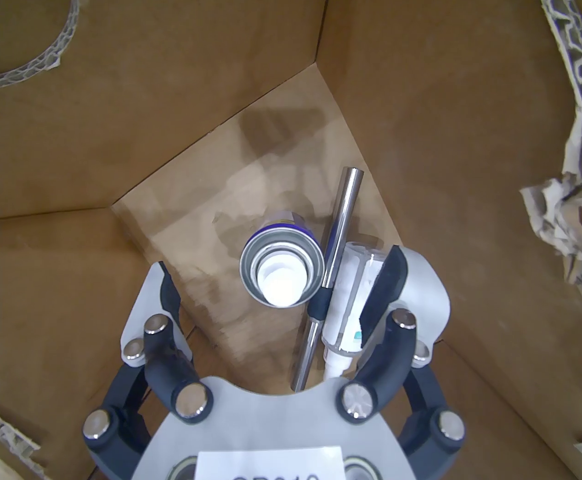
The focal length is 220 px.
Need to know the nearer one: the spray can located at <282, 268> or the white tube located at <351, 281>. spray can
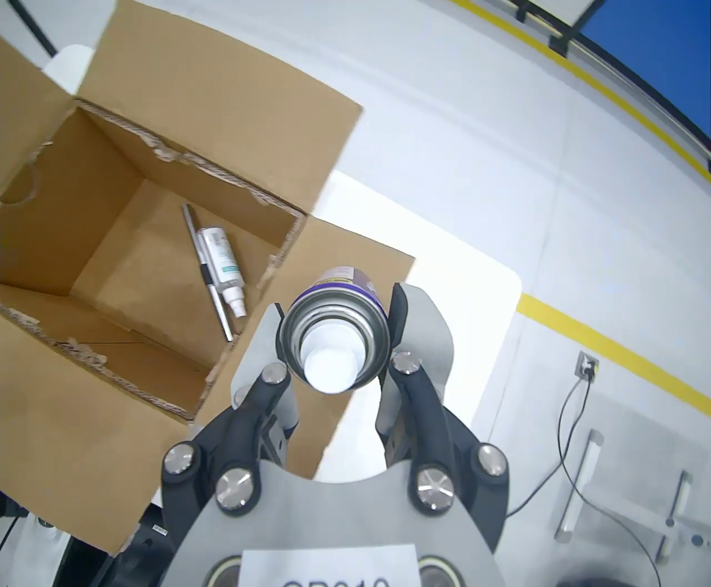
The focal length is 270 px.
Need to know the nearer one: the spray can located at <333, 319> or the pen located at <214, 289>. spray can
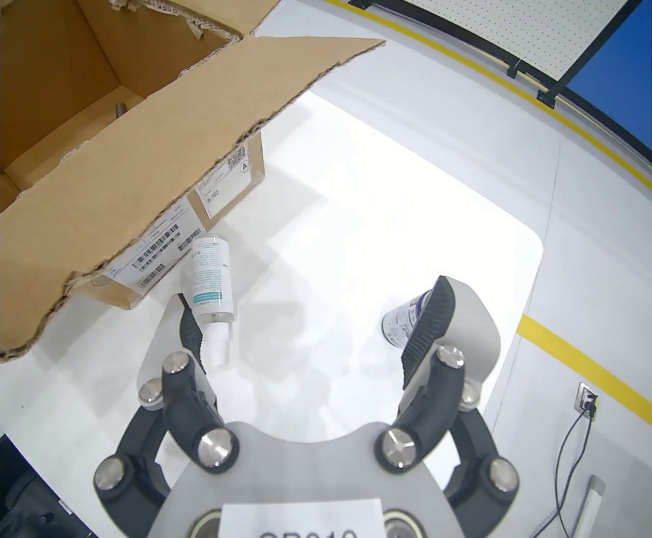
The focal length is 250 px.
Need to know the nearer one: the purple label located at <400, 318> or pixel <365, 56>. purple label located at <400, 318>
